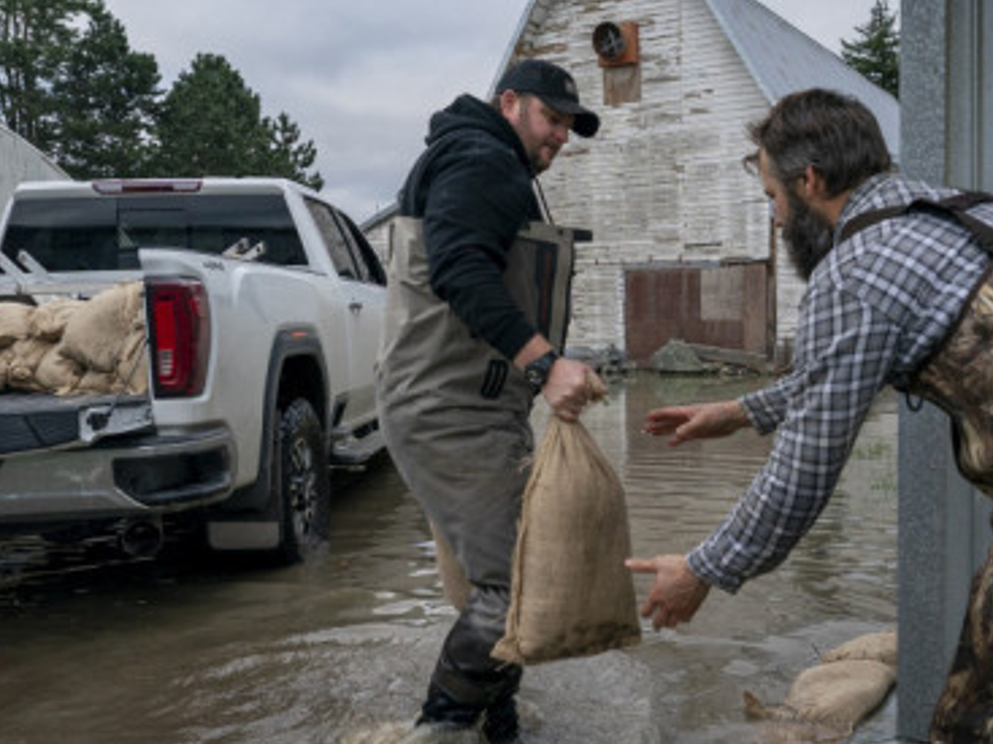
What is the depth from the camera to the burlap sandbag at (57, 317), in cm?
530.5
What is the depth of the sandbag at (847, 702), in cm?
379.3
